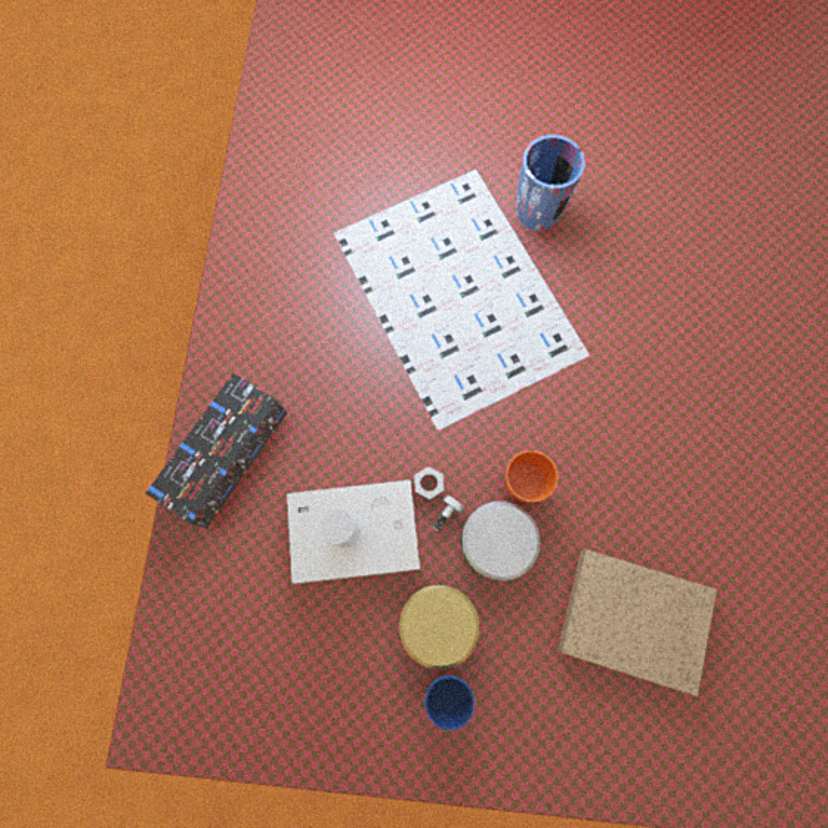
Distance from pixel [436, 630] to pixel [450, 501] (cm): 13.8
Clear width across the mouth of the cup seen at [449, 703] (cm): 4.7
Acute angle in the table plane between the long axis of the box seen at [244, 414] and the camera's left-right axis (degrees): 58
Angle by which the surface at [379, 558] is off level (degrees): 0
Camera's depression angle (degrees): 75
